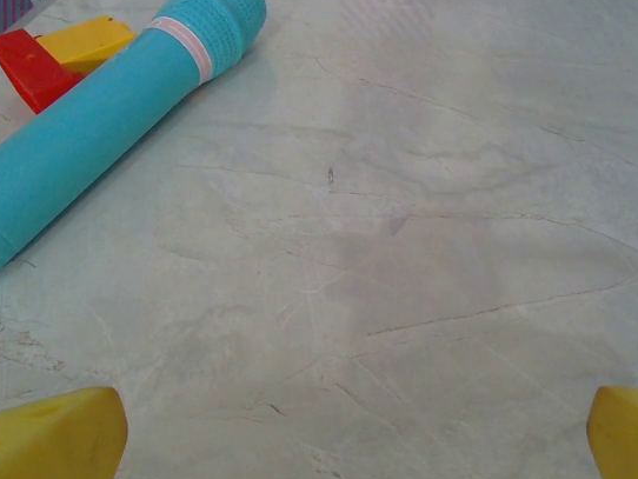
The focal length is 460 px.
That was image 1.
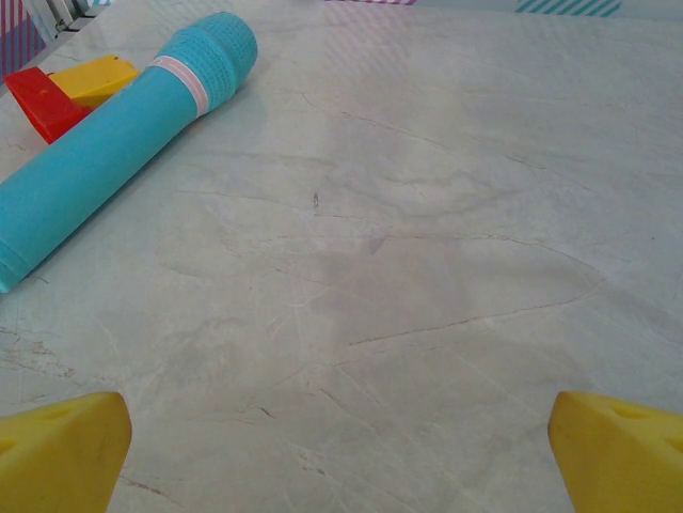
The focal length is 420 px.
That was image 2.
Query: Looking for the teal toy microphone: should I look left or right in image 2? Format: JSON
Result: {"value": "left"}
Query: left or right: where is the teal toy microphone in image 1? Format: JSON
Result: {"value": "left"}
